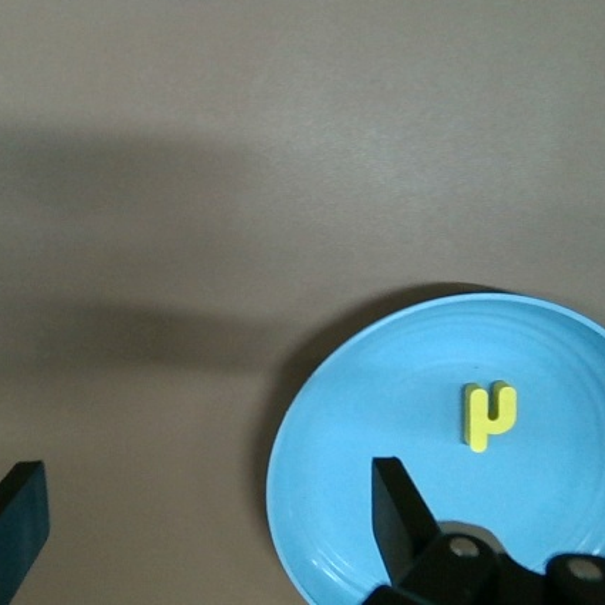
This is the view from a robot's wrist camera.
In the wrist view, how should the gripper be shifted to sit in line with the sky blue plate near 577,480?
Right 183 mm / down 65 mm.

How far should the hand move laterally to line up with the small yellow letter near 486,419?
Right 129 mm.

How far past the fingertips, in the pointing direction, is the small yellow letter near 486,419?
102 mm.

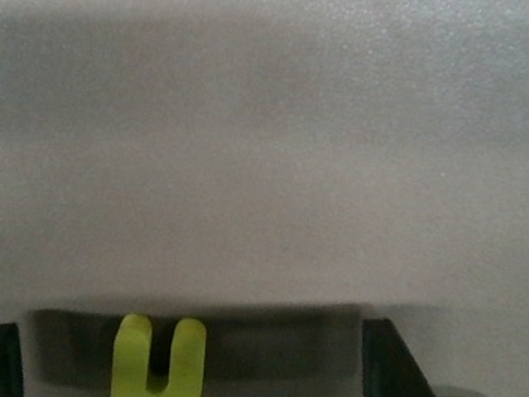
In the wrist view, how should the gripper be shifted to sit in line with the tiny yellow foam letter near 143,396?
Left 11 mm / down 8 mm.

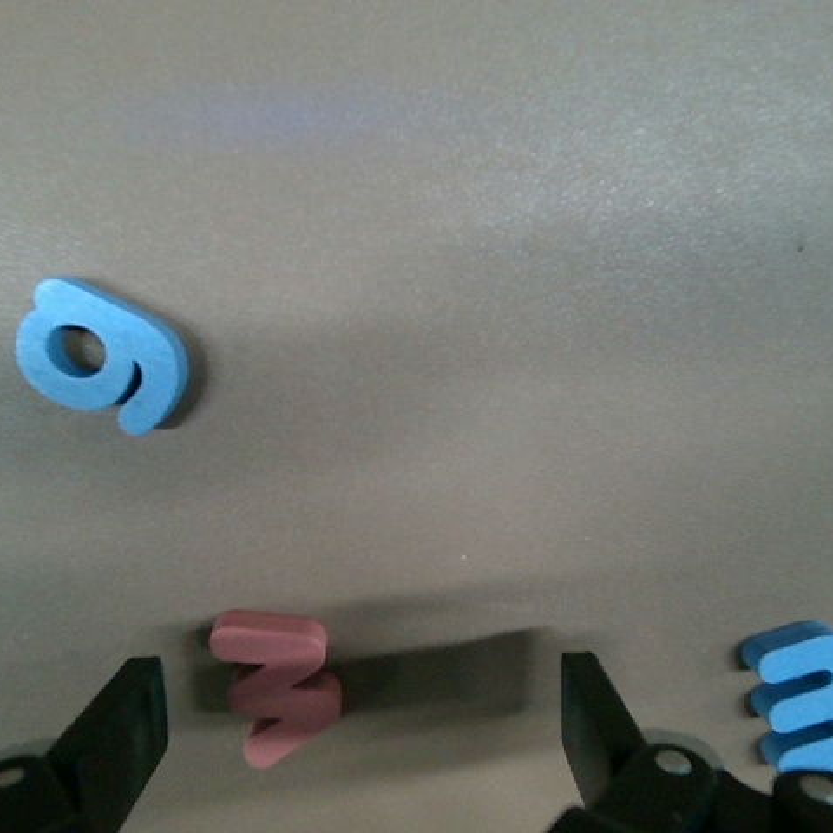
In the wrist view, how should the gripper be shifted to sit in line with the small red foam letter near 290,698?
Left 15 mm / down 1 mm.

